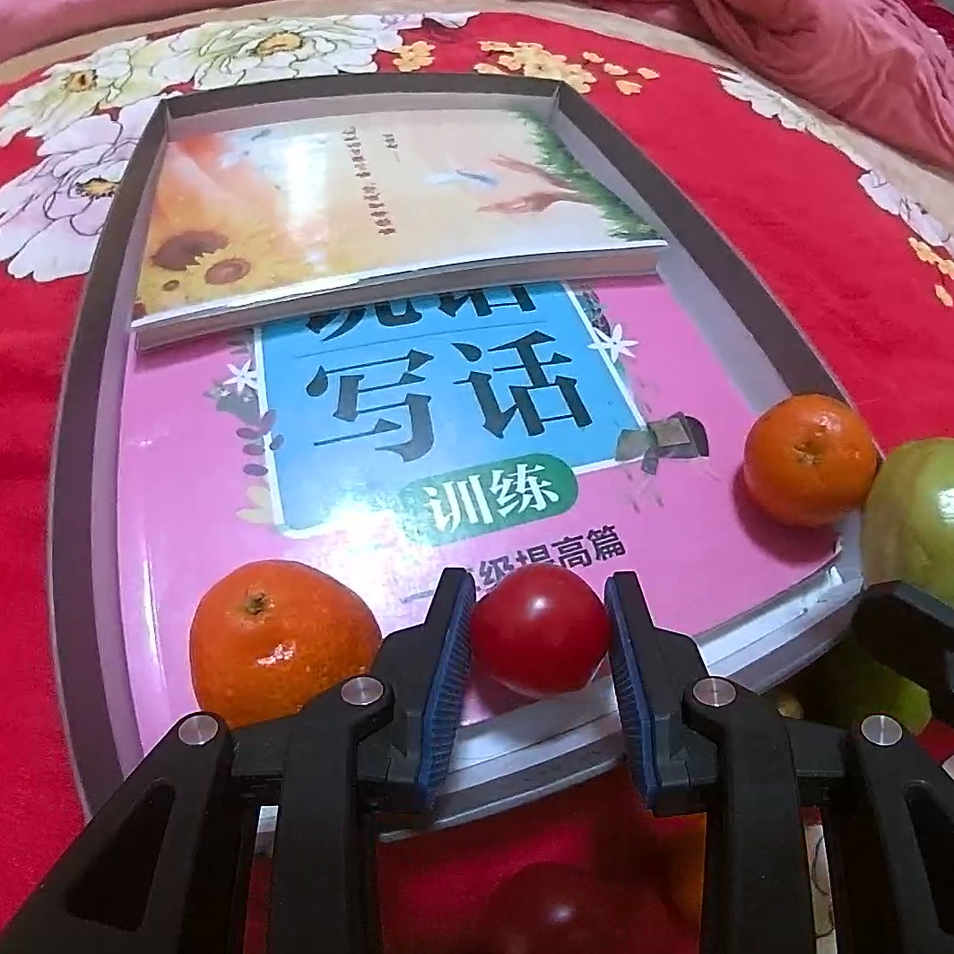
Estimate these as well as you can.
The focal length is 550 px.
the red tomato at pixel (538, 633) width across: 27 mm.
